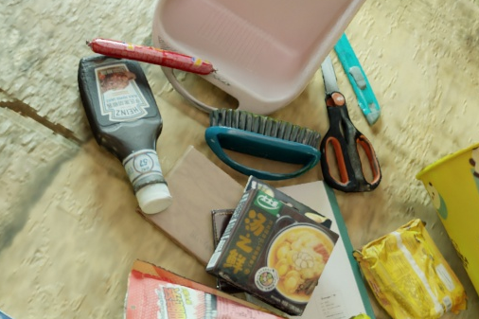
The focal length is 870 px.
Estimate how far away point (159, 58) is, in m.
0.987
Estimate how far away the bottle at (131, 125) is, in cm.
98.0
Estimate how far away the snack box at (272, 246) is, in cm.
96.4
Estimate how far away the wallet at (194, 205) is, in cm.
99.5
